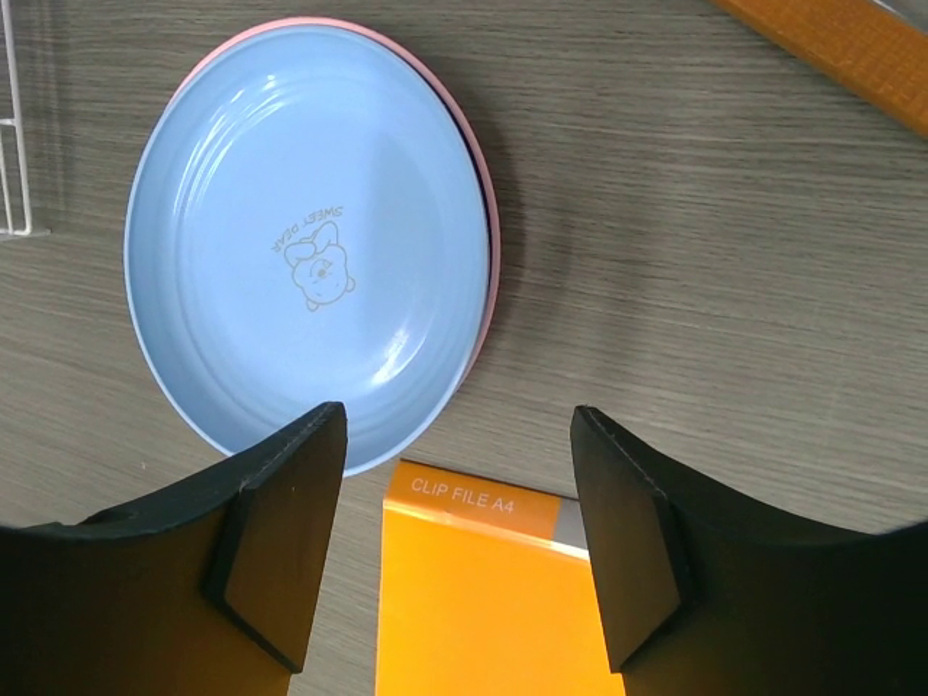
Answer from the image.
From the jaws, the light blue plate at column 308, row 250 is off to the left as seen in the photo.
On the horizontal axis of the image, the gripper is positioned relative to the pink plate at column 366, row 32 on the right.
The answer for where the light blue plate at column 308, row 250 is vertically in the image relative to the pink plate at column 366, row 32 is down.
